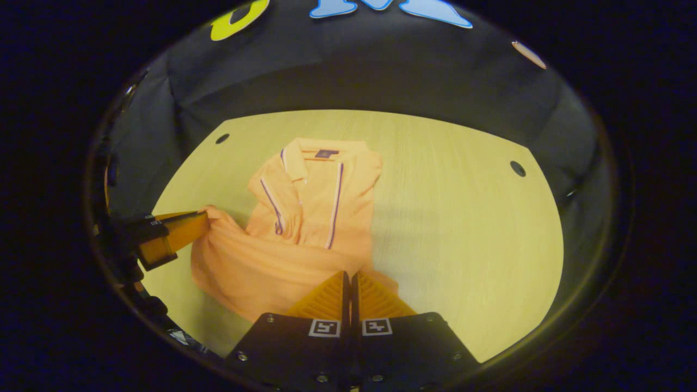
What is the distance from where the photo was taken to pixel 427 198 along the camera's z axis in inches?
9.80

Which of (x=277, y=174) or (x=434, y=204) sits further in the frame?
(x=277, y=174)

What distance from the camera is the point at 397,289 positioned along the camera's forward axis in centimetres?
17.5

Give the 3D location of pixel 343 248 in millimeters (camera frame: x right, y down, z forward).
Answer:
(-7, 66, 204)

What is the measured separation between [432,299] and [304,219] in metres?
0.20

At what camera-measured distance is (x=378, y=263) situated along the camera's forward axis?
198mm

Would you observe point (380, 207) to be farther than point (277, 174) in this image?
No

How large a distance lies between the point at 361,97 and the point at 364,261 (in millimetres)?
438

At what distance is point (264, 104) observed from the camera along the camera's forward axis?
450 millimetres

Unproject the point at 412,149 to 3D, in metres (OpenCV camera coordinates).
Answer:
(0.127, -0.117, 0.323)

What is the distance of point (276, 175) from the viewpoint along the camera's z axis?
0.948 ft

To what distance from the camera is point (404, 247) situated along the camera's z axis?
0.21m

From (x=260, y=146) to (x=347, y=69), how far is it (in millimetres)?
305

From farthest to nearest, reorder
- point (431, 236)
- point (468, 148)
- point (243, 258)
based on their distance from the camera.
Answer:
point (468, 148) → point (431, 236) → point (243, 258)

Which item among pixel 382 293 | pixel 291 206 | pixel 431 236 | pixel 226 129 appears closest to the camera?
pixel 382 293

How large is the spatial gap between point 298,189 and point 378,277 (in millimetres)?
187

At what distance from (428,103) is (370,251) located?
42.8 cm

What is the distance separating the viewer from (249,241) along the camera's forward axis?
0.634 ft

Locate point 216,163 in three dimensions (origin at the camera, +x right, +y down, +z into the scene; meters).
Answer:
(-0.340, -0.109, 0.345)

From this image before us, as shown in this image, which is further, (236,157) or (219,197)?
(236,157)

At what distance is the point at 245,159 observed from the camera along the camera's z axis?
0.33m

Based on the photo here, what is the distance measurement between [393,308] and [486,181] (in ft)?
1.05

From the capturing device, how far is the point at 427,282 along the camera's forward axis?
176 mm
